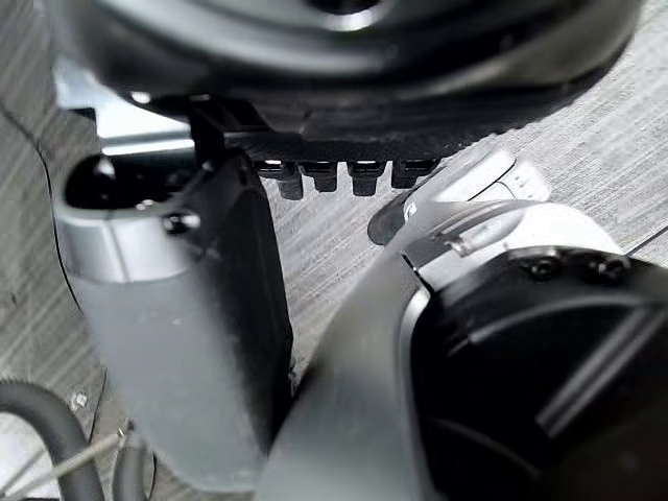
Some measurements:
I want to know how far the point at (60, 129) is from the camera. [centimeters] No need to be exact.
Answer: roughly 81 centimeters
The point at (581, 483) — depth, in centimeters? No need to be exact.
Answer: roughly 7 centimeters
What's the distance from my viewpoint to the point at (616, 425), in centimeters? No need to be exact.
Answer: roughly 7 centimeters
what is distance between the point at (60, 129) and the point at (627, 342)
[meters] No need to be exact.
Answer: roughly 1.14 meters
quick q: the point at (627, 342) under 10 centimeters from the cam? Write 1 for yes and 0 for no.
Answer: 1
